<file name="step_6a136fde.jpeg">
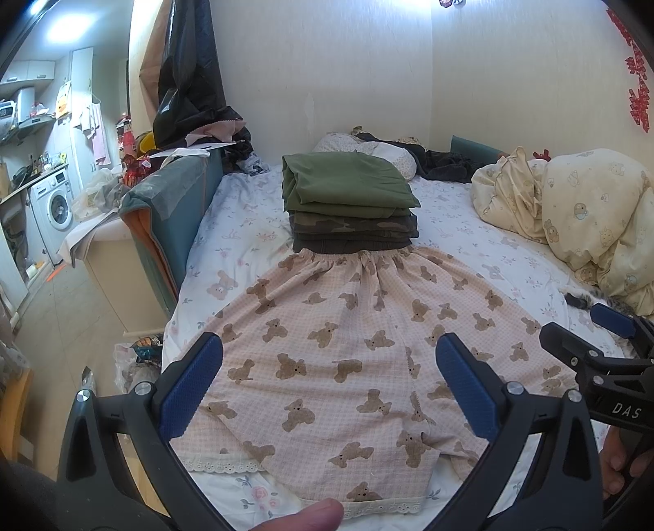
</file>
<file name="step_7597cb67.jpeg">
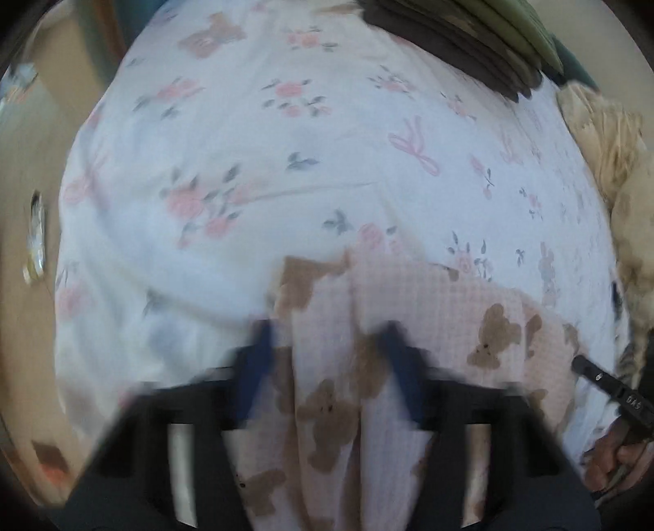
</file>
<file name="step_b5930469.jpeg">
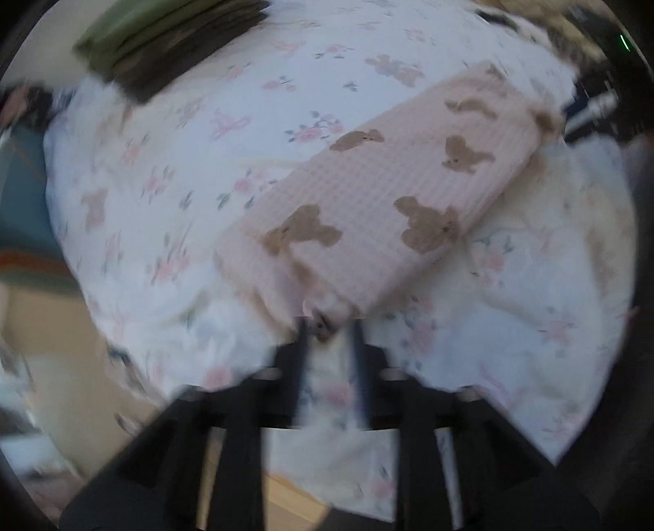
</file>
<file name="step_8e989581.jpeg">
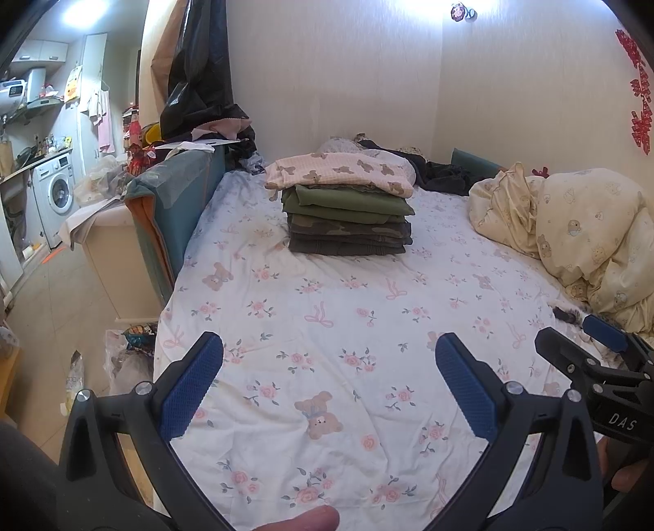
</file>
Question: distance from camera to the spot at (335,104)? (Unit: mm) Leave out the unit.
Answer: 1364

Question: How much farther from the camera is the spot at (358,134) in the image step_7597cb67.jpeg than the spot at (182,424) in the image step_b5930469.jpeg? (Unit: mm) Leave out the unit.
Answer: 111

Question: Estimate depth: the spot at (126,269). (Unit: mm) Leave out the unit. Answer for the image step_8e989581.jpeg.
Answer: 591

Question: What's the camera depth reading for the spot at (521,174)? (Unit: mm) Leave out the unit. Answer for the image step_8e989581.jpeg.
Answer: 633

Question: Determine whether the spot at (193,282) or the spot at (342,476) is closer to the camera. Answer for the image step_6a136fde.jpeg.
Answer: spot at (342,476)

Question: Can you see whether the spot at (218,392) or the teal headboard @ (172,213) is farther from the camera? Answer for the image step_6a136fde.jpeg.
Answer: teal headboard @ (172,213)

